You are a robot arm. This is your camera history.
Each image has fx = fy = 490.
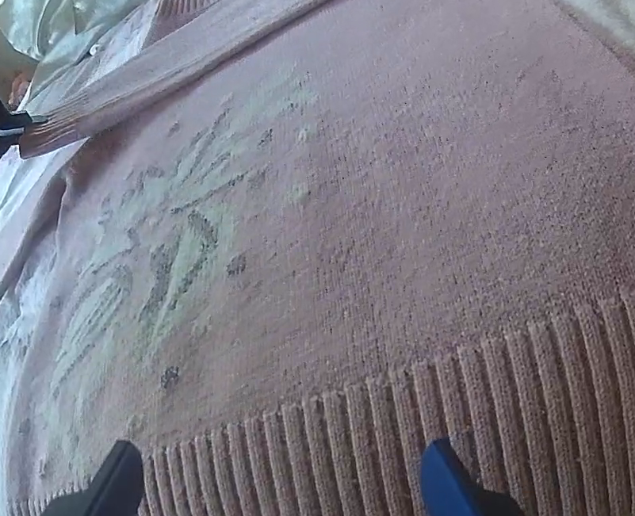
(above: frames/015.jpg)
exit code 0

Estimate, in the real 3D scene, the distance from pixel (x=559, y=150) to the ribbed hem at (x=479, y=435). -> 11.5 centimetres
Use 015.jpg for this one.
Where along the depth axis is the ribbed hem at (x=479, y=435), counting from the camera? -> 15.0 centimetres
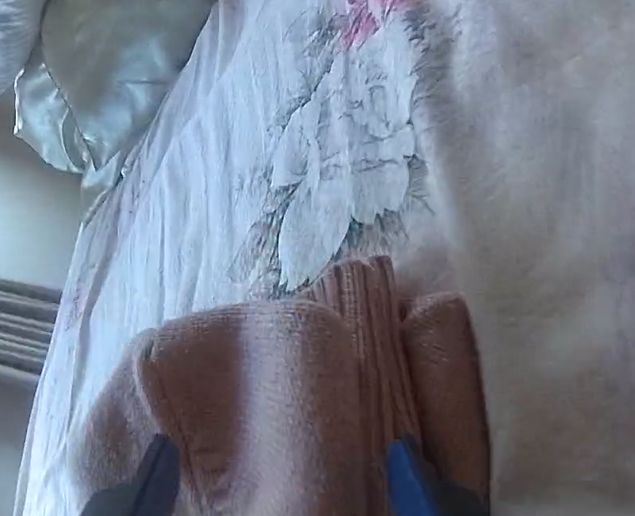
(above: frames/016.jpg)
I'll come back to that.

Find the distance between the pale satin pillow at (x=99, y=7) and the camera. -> 72.6 centimetres
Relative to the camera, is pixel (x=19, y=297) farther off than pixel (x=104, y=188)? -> Yes
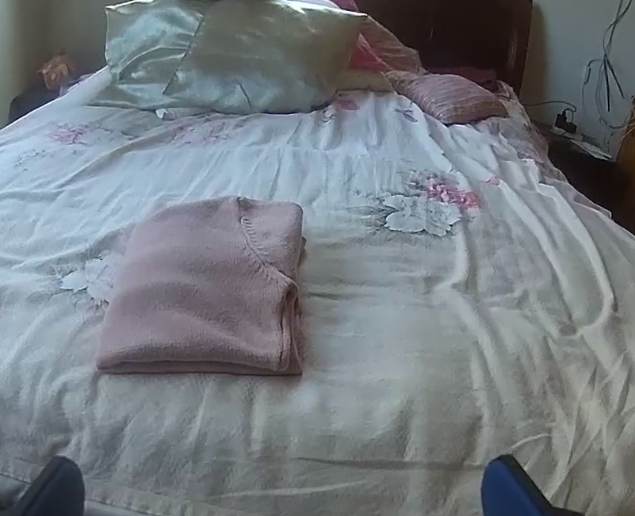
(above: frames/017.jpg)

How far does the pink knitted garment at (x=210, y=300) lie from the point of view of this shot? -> 52.7 centimetres
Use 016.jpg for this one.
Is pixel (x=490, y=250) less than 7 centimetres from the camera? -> No
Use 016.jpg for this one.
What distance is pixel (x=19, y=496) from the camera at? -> 80.0 centimetres
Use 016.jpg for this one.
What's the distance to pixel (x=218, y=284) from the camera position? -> 34.6 centimetres
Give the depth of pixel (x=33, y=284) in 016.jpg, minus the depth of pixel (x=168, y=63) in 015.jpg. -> 110.7 centimetres
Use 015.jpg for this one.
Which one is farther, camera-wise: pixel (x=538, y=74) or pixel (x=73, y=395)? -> Pixel (x=73, y=395)
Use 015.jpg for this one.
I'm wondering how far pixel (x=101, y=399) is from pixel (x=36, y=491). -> 8.8 centimetres
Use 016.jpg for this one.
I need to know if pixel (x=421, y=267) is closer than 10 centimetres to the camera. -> No
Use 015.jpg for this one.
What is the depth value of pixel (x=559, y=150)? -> 17.7 centimetres
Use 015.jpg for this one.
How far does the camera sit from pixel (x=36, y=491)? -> 25.2 centimetres
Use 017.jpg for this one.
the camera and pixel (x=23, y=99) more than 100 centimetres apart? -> Yes
